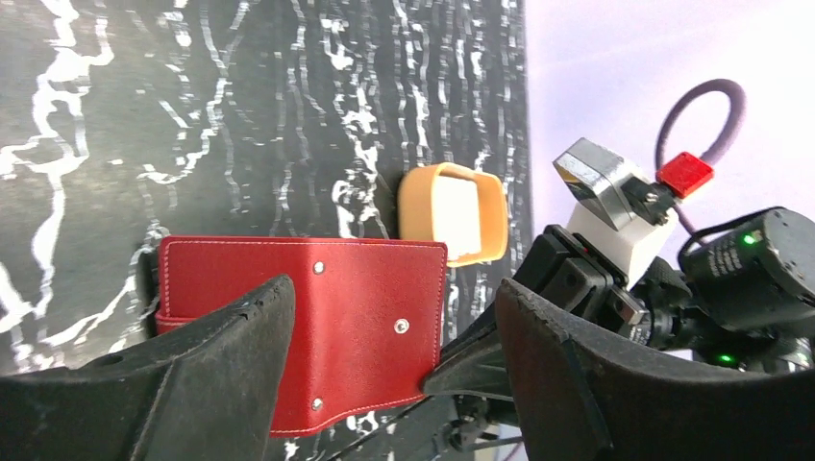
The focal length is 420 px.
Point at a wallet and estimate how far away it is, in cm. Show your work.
Location: (369, 280)
Edge pixels: (298, 435), (302, 238)
Size in pixels = sqrt((302 - 298)**2 + (435 - 238)**2) = 197 px
True size ~ 10.3 cm
Distance = focal length * true size / size in pixels = 420 * 10.3 / 197 = 22.0 cm
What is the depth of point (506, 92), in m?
0.69
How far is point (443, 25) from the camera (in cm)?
50.5
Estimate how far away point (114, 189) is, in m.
0.20
